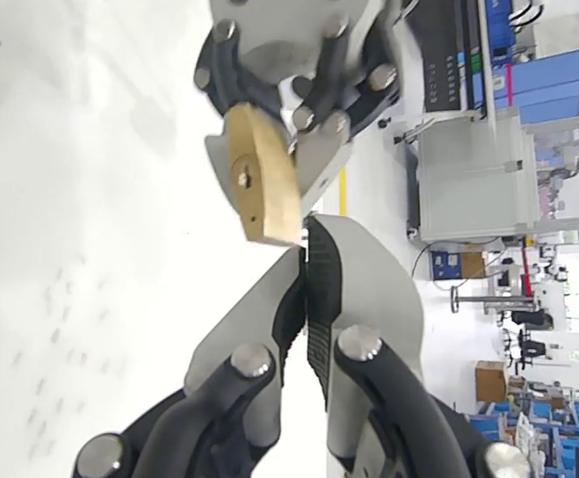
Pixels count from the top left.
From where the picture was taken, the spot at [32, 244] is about 23.8 cm away.
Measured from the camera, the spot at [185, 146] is 34.4 cm away.
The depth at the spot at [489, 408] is 519.4 cm.
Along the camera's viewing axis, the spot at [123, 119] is 29.6 cm out.
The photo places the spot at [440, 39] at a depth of 284.3 cm.
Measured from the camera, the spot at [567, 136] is 289.6 cm away.
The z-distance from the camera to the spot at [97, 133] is 27.8 cm.
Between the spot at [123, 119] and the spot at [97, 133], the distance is 2.5 cm.
